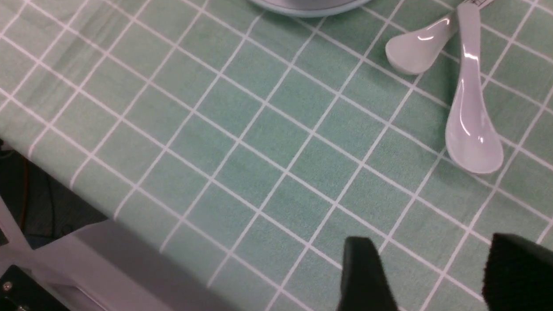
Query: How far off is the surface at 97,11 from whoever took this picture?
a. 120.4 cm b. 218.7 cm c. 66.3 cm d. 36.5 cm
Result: d
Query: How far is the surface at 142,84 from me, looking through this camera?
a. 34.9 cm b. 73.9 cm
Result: a
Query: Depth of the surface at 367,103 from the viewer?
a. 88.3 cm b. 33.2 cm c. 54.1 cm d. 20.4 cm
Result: b
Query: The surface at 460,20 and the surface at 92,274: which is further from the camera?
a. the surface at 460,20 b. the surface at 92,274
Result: b
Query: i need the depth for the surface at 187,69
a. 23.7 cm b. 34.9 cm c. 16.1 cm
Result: b
